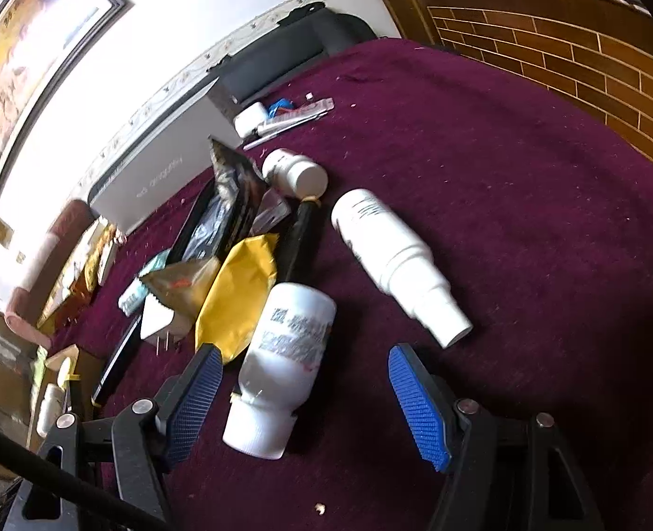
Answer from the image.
The distance between the lens and the surface at (498, 328) is 109 millimetres.
The front-to-back separation from the surface at (546, 220) back to the surface at (93, 358) is 114 millimetres.
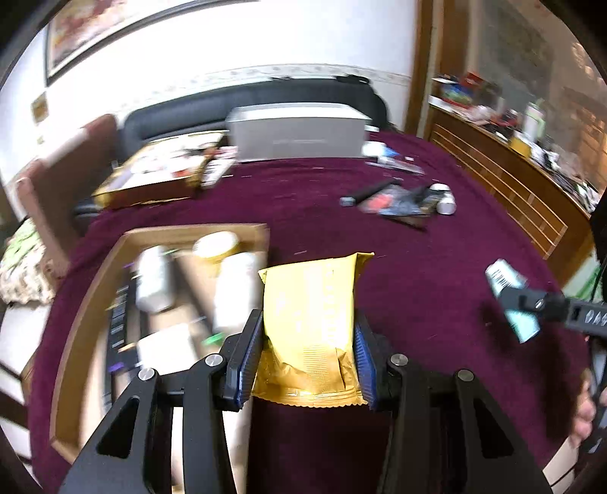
The distance between the lens and the surface at (154, 236) is 258 millimetres.
The front-to-back separation from the surface at (240, 137) back to the surface at (189, 94) is 760 millimetres.
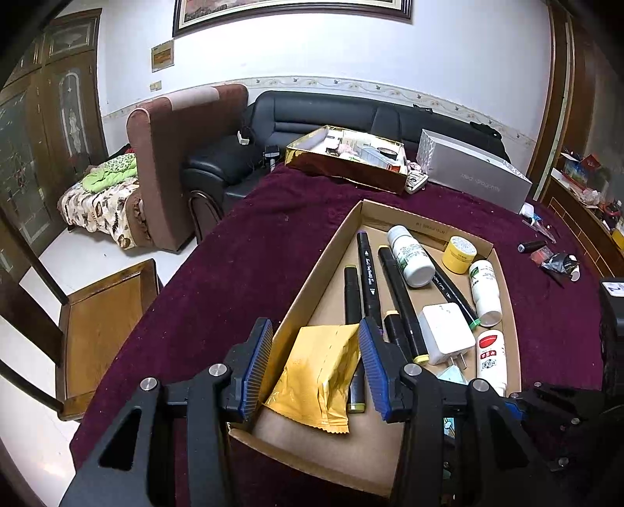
The distance between the lens and the surface at (417, 82) is 1223 millimetres.
The front-to-back separation from the surface at (152, 227) back to the surface at (152, 91) is 327 millimetres.
